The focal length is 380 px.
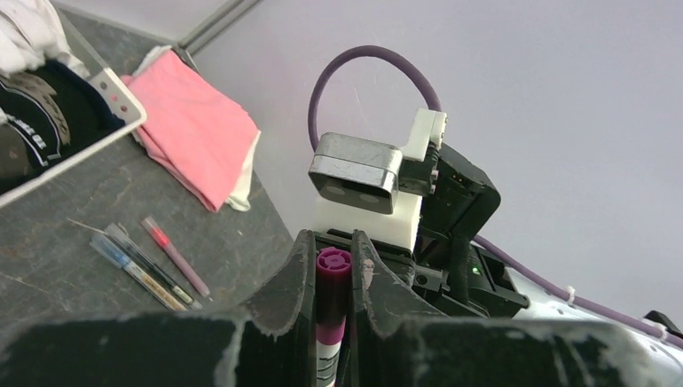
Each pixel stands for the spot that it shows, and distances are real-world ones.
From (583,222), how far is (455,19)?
16.35 inches

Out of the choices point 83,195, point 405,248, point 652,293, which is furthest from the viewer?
point 652,293

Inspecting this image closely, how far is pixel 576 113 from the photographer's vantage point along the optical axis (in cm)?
63.4

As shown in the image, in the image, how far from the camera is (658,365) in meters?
0.321

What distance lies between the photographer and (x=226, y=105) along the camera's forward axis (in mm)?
677

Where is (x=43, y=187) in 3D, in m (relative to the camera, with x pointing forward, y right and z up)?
(0.364, -0.286, 0.006)

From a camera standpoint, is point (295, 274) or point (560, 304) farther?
point (560, 304)

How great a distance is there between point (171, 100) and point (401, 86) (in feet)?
1.283

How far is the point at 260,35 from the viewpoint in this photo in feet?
2.472

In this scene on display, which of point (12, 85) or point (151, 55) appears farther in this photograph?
point (151, 55)

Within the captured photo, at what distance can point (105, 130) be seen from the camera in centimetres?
38.3

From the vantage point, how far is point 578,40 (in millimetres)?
618

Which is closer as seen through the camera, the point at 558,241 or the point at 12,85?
the point at 12,85

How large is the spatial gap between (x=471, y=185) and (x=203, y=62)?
704 mm

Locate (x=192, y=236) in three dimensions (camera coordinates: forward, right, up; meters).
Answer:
(0.512, -0.200, -0.058)

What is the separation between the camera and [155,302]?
414 millimetres

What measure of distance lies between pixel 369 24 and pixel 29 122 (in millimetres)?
561

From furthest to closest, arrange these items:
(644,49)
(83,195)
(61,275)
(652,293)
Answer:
(652,293) → (644,49) → (83,195) → (61,275)

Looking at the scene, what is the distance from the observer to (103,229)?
15.77 inches

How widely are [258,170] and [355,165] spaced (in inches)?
25.22

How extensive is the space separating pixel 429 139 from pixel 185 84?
54.4 cm

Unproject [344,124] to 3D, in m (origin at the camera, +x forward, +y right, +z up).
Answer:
(0.738, 0.006, 0.132)

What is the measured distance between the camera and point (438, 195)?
0.858 ft
